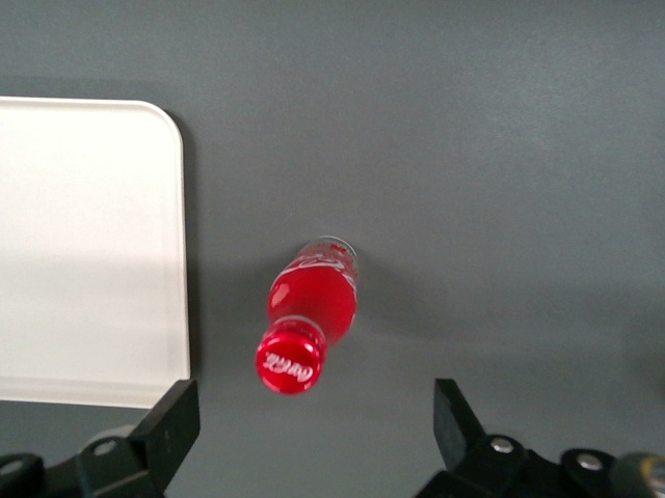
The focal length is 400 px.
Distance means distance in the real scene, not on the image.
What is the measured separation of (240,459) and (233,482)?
2.7cm

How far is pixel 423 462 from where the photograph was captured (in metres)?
0.368

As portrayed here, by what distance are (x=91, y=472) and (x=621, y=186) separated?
0.387m

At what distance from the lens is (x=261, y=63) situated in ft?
1.055

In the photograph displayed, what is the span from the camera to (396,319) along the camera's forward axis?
349 millimetres

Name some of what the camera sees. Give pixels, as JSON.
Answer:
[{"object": "small red coke bottle", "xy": [308, 316]}]

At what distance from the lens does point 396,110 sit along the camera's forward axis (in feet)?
1.060

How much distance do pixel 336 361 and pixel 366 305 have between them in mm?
58

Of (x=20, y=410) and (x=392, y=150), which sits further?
(x=20, y=410)

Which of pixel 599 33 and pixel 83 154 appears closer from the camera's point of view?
pixel 599 33

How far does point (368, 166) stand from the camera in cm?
33.1

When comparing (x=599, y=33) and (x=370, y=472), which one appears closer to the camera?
(x=599, y=33)

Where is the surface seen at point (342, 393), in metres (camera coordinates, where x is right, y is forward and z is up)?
(0.005, 0.361, -0.130)

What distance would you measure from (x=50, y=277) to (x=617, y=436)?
1.733 feet

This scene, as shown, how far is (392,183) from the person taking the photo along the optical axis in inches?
13.06

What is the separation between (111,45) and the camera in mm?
324

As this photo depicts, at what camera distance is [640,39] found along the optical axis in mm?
308

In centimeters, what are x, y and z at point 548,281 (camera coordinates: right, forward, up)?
(17.9, 33.9, -2.7)
